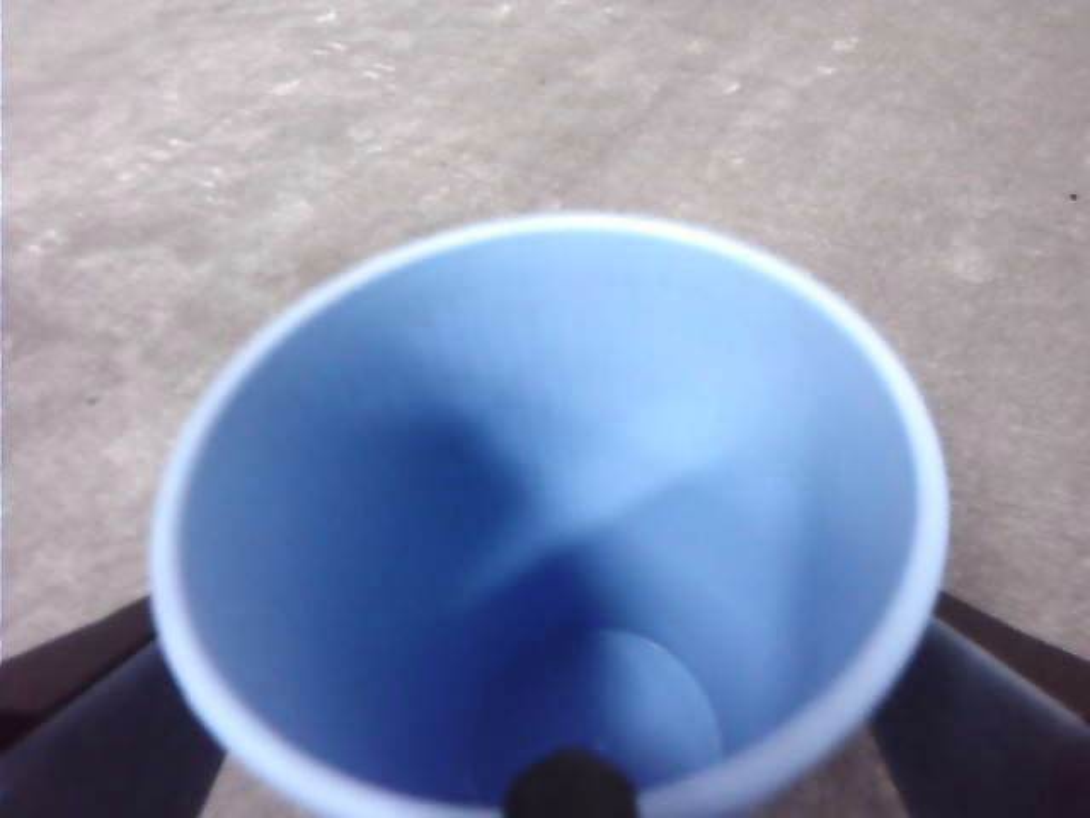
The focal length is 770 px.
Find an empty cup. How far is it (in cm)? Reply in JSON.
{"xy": [545, 513], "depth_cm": 13.9}
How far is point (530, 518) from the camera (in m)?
0.139
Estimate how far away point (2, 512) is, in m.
0.222
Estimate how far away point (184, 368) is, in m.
0.256
